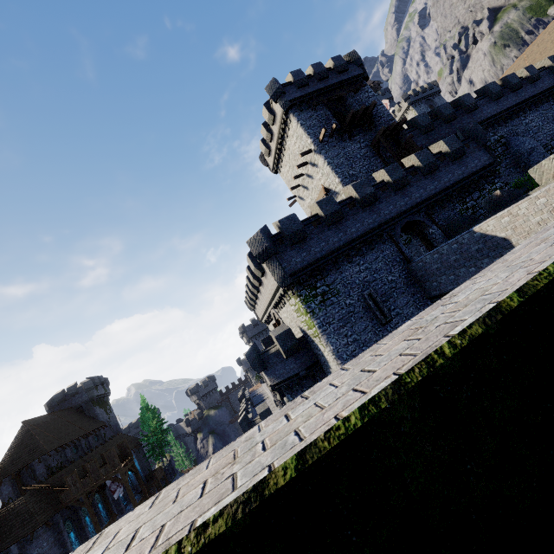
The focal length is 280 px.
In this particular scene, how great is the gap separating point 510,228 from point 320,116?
21936mm

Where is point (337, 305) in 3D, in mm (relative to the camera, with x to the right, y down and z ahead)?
(3865, 1863, 17797)

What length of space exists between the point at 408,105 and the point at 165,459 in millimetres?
94743

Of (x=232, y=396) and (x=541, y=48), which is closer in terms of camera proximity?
(x=541, y=48)

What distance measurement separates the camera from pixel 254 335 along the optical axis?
215 ft

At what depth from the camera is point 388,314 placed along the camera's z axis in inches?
701

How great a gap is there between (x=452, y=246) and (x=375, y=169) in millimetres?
14748

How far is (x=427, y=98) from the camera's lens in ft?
225

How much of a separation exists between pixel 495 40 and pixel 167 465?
12734 cm

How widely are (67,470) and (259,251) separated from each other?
1544 inches

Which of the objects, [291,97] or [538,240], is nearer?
[538,240]

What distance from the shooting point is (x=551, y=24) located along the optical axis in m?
44.9

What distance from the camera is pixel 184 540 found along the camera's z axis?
108 cm

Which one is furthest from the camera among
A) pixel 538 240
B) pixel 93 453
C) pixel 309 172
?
pixel 93 453

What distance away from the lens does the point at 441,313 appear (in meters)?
2.02

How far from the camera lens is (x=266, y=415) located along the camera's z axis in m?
29.5

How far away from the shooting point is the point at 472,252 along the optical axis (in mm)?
14164

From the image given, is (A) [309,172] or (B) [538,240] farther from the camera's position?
(A) [309,172]

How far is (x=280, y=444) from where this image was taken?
1.42 metres

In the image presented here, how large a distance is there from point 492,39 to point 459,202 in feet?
299

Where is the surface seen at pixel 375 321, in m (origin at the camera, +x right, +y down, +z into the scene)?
(6.32, 2.87, 17.81)

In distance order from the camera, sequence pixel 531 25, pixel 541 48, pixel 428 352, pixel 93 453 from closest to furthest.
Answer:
pixel 428 352 < pixel 93 453 < pixel 541 48 < pixel 531 25

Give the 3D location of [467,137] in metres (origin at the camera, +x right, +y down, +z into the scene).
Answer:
(15.55, -11.44, 22.67)
